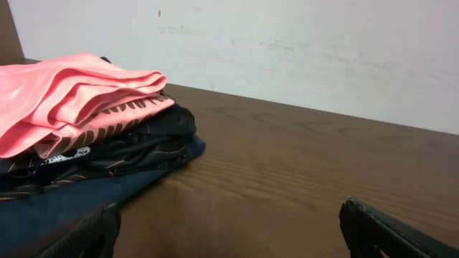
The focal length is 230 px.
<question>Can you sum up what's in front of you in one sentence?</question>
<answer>A pile of pink and dark fabric sits at the left of a brown wooden surface with a pale wall or panel behind it, and two dark gripper tips show at the bottom edge.</answer>
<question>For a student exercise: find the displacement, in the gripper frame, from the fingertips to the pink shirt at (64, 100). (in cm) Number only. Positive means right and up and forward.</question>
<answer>-14.4, +0.7, +11.8</answer>
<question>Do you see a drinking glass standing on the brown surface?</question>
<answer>No, there is no drinking glass on the brown surface.</answer>
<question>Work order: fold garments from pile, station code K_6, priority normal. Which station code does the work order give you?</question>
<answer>The work order gives station code K_6.</answer>
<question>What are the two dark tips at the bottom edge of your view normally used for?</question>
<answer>They look like gripper fingers, which are used for grasping and holding objects.</answer>
